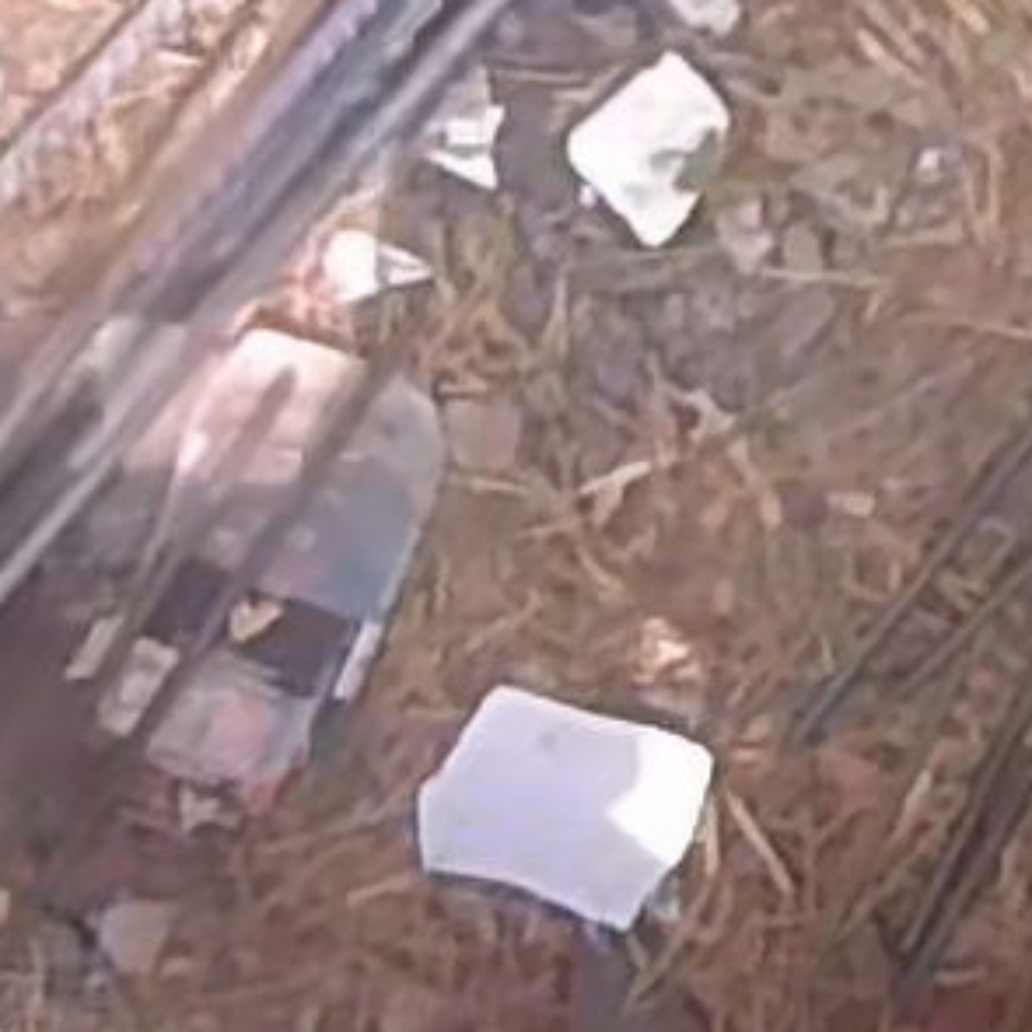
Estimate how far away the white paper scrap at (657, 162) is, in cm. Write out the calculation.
Endpoints: (710, 83), (596, 207)
Real size ≈ 5.1 cm
Apparent size = √((710 - 596)² + (207 - 83)²) = 168 px
Focal length ≈ 2420 px
Distance from the camera = focal length × real size / apparent size = 2420 × 5.1 / 168 = 73.5 cm
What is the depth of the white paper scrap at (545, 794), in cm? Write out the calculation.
Endpoints: (431, 773), (687, 854)
Real size ≈ 7.8 cm
Apparent size = √((687 - 431)² + (854 - 773)²) = 269 px
Distance from the camera = focal length × real size / apparent size = 2420 × 7.8 / 269 = 70.2 cm
